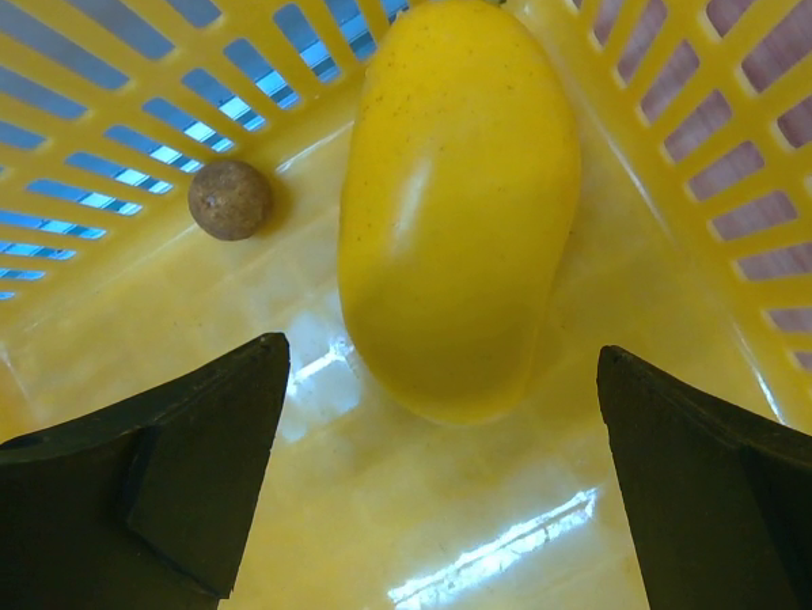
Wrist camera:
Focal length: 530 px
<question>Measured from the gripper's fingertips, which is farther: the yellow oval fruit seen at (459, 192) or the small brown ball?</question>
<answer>the small brown ball</answer>
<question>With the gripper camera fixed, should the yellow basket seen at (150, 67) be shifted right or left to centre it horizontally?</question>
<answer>right</answer>
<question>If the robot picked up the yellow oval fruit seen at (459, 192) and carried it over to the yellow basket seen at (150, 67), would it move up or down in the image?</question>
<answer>up</answer>
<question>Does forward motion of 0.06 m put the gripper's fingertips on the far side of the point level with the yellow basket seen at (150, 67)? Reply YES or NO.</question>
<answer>YES</answer>
